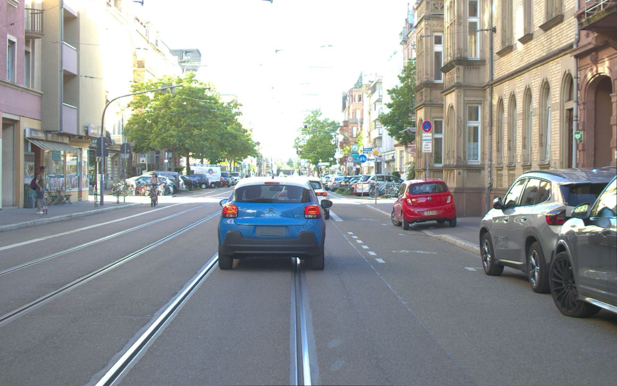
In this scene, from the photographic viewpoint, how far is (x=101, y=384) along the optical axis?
8035 millimetres

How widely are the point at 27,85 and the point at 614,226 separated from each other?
120 ft

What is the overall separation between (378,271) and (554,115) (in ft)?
46.8

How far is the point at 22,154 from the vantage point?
44.6 m

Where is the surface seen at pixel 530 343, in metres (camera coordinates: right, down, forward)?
(2.07, 1.41, 10.17)

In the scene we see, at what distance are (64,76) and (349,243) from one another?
27015 mm

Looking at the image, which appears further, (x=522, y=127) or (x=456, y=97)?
(x=456, y=97)

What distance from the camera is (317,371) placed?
8.59 metres

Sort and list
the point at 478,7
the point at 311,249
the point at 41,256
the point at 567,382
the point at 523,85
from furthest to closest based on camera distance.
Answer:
1. the point at 478,7
2. the point at 523,85
3. the point at 41,256
4. the point at 311,249
5. the point at 567,382

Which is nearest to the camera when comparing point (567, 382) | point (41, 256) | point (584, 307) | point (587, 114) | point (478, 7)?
point (567, 382)

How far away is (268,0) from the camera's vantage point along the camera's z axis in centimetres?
2613

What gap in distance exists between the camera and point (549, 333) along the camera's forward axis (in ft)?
35.7

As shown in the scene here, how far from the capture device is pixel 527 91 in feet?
110

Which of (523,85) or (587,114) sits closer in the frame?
(587,114)

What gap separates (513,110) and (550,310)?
24628mm

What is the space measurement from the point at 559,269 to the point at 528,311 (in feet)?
2.42

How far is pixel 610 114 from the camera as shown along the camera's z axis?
25888mm

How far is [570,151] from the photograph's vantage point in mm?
28067

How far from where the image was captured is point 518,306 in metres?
13.2

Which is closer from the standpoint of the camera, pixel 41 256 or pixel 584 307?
pixel 584 307

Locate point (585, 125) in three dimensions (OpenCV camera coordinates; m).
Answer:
(6.61, -1.50, 26.05)

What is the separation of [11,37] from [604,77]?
24.8 meters

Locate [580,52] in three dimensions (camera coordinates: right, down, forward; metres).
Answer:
(6.53, -3.24, 26.26)
